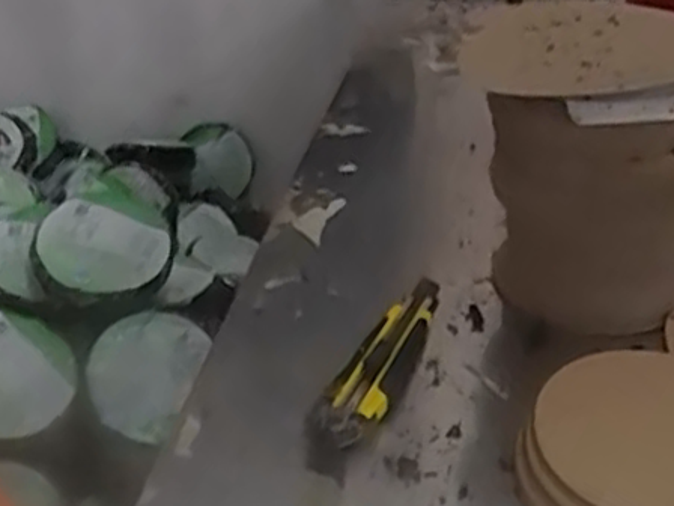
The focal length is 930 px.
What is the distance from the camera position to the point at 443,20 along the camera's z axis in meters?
1.185

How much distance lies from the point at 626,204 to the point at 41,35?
54.73 inches

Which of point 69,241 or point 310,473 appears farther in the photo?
point 69,241

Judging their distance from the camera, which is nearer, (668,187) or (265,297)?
(668,187)

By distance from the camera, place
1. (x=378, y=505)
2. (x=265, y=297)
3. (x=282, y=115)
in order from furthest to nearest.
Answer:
(x=282, y=115) > (x=265, y=297) > (x=378, y=505)

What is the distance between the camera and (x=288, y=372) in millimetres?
600

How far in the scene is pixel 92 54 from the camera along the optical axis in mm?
1701

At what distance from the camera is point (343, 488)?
53.1 cm

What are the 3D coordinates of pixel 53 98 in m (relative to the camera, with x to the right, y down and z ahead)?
(-0.529, -0.288, 1.746)

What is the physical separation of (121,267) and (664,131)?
0.693 m

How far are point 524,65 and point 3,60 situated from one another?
1.391 metres

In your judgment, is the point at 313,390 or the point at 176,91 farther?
the point at 176,91

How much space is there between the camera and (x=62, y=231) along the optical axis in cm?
107.2

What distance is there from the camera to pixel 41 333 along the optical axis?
1025 millimetres

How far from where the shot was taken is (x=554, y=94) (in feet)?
1.730

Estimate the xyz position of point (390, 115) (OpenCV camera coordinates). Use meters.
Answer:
(0.056, -0.146, 0.985)

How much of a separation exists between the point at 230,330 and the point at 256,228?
34.35 inches

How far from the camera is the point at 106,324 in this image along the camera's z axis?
40.90 inches

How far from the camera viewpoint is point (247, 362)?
623 millimetres

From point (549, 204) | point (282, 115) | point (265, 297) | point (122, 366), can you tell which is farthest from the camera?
point (282, 115)

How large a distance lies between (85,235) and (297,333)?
0.507m

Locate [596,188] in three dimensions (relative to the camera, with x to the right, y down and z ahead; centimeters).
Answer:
(15.8, -3.9, 56.5)

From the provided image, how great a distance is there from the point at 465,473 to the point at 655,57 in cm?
30.3
